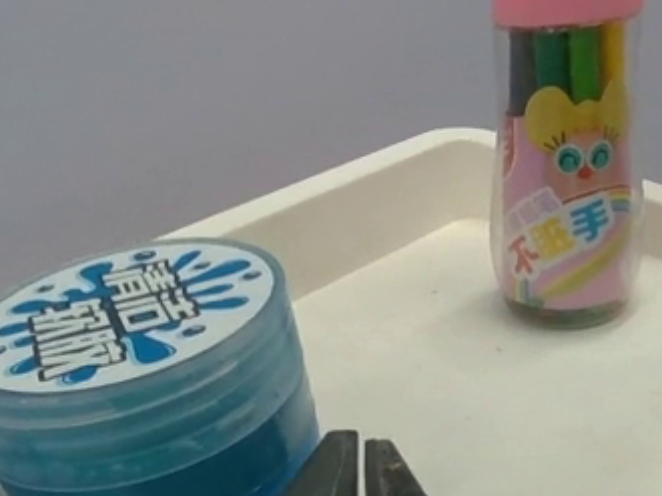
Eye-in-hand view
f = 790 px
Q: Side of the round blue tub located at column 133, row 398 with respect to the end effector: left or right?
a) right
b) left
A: b)
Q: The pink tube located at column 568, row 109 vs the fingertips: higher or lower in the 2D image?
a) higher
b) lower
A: a)
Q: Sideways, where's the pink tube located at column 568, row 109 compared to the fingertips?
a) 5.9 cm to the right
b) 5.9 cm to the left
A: a)
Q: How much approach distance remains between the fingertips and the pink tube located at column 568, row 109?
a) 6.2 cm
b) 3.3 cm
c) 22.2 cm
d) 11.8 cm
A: d)
